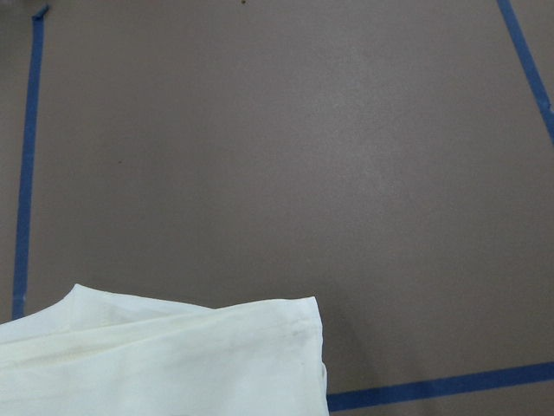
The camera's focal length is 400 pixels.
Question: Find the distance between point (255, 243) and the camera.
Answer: 28.3 cm

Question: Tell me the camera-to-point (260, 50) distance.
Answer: 33.5 cm

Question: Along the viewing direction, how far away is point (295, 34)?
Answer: 33.9 cm

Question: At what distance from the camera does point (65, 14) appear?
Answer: 36.3 cm

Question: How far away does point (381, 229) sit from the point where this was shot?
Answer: 28.0 cm

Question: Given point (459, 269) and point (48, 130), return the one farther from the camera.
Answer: point (48, 130)

